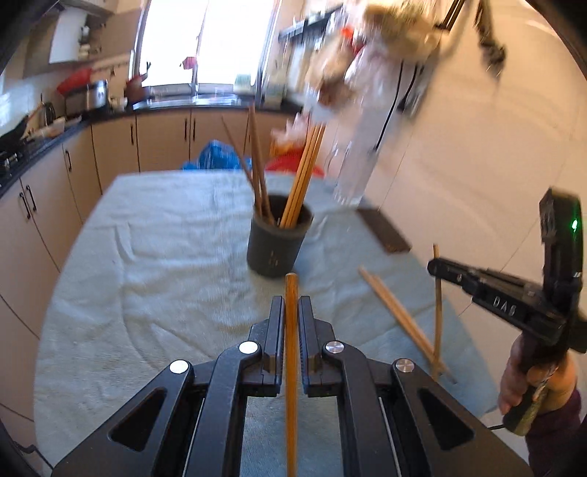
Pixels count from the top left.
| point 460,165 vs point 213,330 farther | point 460,165 |
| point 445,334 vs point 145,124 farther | point 145,124 |
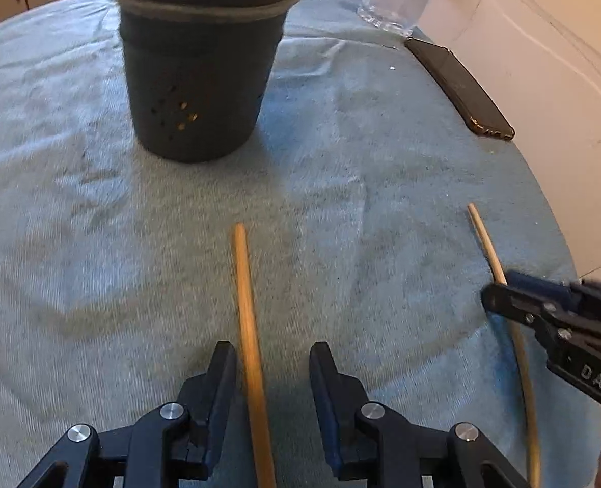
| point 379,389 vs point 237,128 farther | point 237,128 |
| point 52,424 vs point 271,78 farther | point 271,78 |
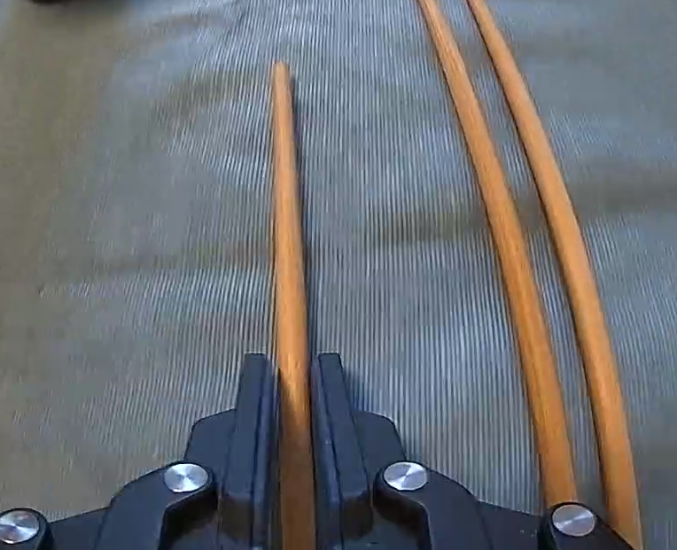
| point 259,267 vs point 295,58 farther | point 295,58 |
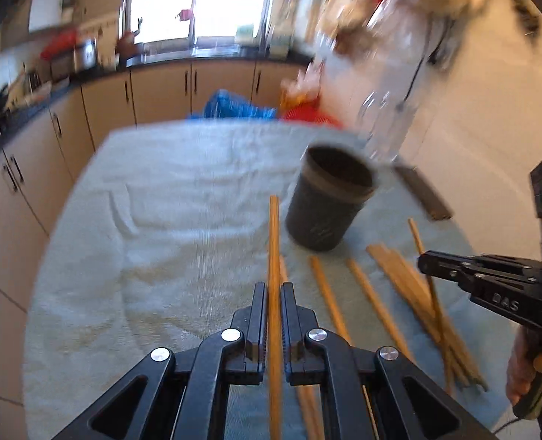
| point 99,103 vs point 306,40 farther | point 306,40 |
